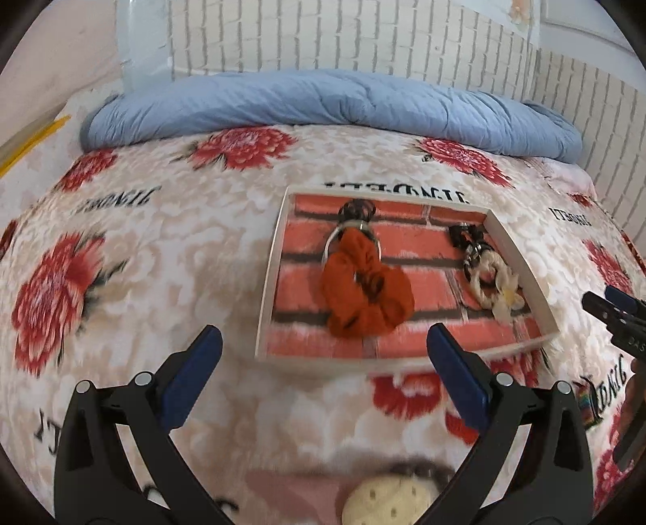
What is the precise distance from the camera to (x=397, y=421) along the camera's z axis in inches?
6.62

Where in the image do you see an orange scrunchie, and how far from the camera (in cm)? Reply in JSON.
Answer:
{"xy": [365, 294], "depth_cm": 20.5}

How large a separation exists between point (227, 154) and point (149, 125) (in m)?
0.378

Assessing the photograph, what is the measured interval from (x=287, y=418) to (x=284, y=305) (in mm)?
109

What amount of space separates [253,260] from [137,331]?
0.157m

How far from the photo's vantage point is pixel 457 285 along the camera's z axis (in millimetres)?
269

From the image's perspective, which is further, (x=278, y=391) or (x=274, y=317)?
(x=274, y=317)

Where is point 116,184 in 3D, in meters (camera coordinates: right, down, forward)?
(-0.476, -0.168, 0.410)

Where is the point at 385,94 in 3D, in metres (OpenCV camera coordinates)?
(0.184, -0.480, 0.606)

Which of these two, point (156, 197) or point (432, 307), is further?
point (156, 197)

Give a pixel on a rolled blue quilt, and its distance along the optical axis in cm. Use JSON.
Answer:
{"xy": [323, 105], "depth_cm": 59.2}

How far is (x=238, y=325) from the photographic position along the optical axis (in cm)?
21.8

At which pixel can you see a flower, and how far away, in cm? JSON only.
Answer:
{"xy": [494, 284], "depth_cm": 24.9}

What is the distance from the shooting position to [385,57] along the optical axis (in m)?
0.795

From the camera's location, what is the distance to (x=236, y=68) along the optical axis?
79.3 centimetres

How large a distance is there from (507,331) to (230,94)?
0.802 m

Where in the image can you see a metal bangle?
[371, 235]

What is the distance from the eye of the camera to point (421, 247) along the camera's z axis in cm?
31.0

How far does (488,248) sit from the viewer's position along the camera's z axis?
0.287 meters

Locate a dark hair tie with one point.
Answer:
[357, 209]

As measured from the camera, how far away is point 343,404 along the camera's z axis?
0.179 metres

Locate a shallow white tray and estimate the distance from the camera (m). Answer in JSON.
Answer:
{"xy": [269, 282], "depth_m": 0.225}

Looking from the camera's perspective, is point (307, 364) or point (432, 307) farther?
point (432, 307)
